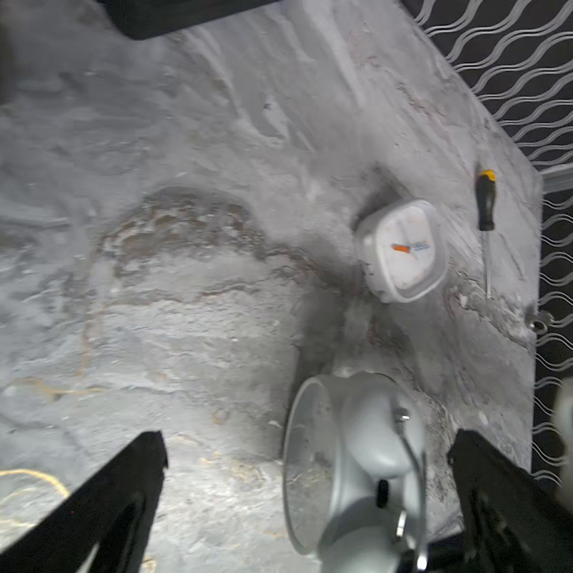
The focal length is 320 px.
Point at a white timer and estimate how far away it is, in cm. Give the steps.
Pixel: (402, 251)
Edges: (387, 207), (420, 296)
Apparent size = sqrt((420 - 387)**2 + (296 - 207)**2) = 95 px
True size ~ 9.4 cm
Depth = focal length * true size / apparent size = 320 * 9.4 / 95 = 31.7 cm
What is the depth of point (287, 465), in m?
0.252
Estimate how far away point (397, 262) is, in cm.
32.5
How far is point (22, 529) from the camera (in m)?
0.172
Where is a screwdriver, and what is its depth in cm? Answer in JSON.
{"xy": [485, 187], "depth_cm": 49.7}
